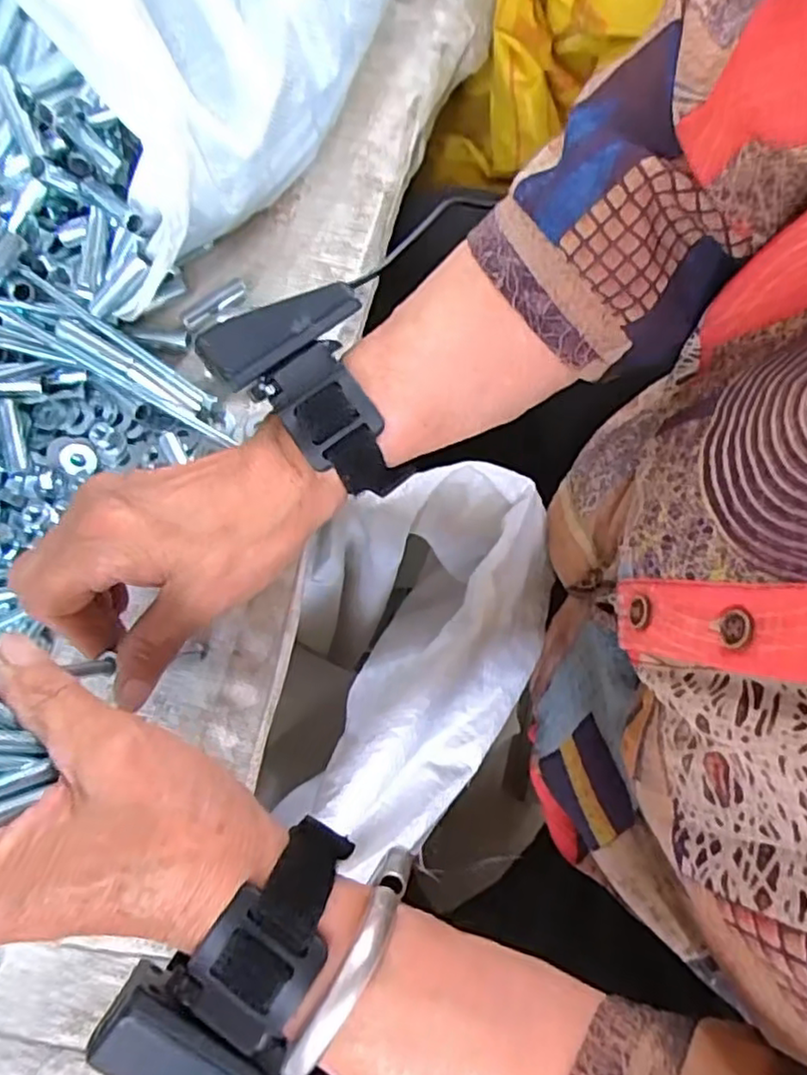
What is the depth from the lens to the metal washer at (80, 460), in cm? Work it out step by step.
Opposite edges: (58, 459), (97, 459)
Actual size across the view ≈ 2.2 cm
Apparent size = 97 − 58 = 39 px
Focal length ≈ 670 px
Depth = focal length × actual size ÷ apparent size = 670 × 2.2 ÷ 39 = 37.8 cm
